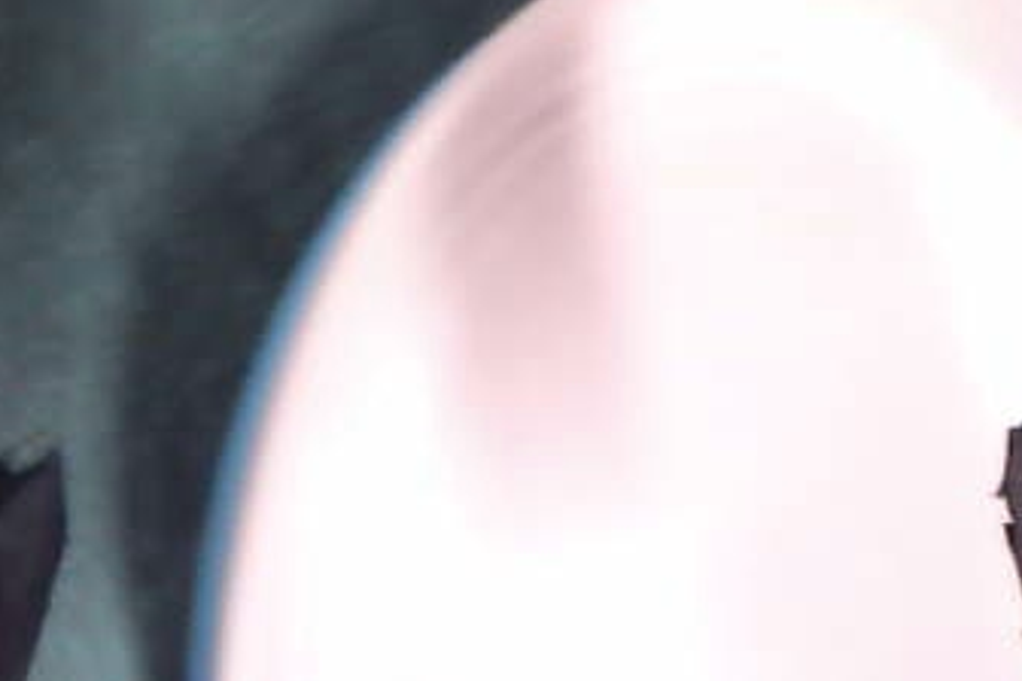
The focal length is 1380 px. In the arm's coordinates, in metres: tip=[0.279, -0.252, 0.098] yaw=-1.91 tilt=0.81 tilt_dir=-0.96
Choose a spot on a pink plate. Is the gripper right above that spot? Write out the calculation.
Pink plate: at (612, 566)
Going straight down, the gripper lands at: (305, 489)
Offset right in the image ~ 0.056 m
Offset up in the image ~ -0.011 m
Image right, in the arm's axes = (cos(yaw), sin(yaw)) = (cos(-1.91), sin(-1.91)) = (-0.333, -0.943)
Image up, in the arm's axes = (-sin(yaw), cos(yaw)) = (0.943, -0.333)
Move = offset right * image right + offset up * image up = 0.056 * (-0.333, -0.943) + (-0.011) * (0.943, -0.333) = (-0.029, -0.049) m
New position = tip + move = (0.279, -0.252) + (-0.029, -0.049) = (0.250, -0.301) m
Distance to move = sqrt((-0.029)**2 + (-0.049)**2) = 0.057 m
Lined up (within 0.02 m)? 0.057 >= 0.02, so no
